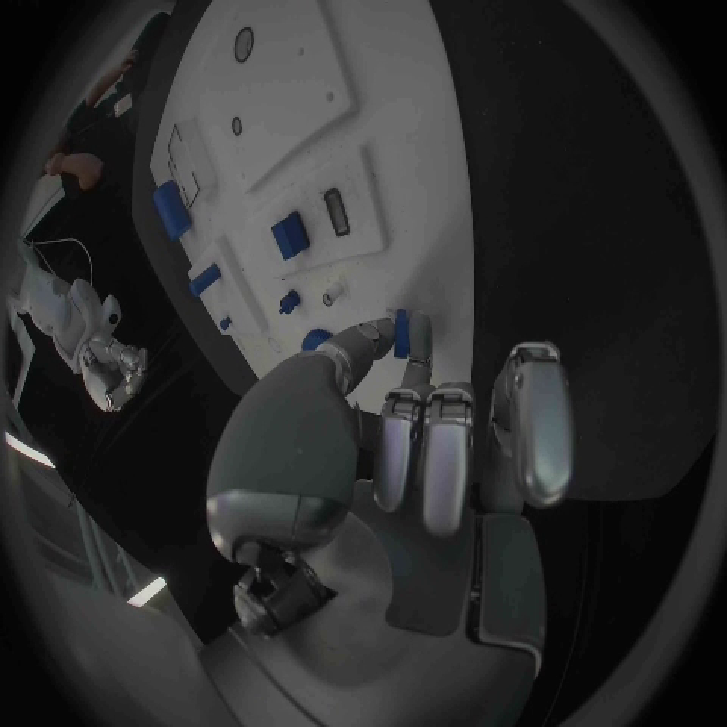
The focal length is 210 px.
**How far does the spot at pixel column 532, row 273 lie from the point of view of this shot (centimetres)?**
Around 9.2 cm.

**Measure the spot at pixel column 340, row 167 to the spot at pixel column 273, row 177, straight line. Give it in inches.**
Around 2.6 in.

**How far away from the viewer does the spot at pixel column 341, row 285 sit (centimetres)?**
About 15.9 cm from the camera.

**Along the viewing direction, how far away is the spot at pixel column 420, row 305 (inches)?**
The depth is 5.4 in.

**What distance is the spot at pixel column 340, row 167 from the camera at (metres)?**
It's 0.095 m away.

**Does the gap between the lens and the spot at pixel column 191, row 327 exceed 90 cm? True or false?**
false

